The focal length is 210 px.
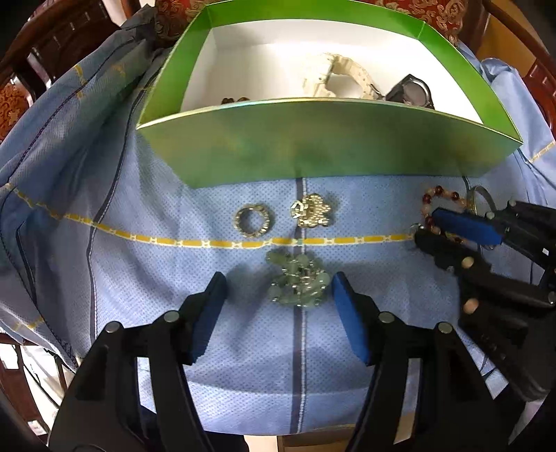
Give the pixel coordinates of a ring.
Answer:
(253, 220)

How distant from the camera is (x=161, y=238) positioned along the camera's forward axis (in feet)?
0.433

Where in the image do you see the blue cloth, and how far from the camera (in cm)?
(243, 347), 10.8 cm

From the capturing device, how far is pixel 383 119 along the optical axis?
0.085 m

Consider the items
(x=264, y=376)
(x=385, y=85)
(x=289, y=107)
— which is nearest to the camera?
(x=289, y=107)

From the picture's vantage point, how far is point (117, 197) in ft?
0.463

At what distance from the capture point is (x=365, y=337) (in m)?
0.067

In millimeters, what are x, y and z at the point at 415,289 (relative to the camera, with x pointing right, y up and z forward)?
(94, -47, 118)

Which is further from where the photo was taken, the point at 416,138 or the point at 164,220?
the point at 164,220

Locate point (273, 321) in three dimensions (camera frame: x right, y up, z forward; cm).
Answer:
(-0.2, -5.8, 11.5)

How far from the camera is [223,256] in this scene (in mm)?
129

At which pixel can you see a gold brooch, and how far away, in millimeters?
(311, 210), 127 millimeters

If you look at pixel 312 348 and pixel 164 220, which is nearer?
pixel 312 348

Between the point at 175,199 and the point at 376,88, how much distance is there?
21.5cm

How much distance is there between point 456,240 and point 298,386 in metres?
0.155

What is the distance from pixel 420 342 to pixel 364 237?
81mm

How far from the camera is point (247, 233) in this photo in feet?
0.436

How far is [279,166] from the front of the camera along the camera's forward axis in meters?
0.126

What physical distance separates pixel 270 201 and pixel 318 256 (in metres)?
0.047

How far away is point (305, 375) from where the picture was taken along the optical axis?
0.100m
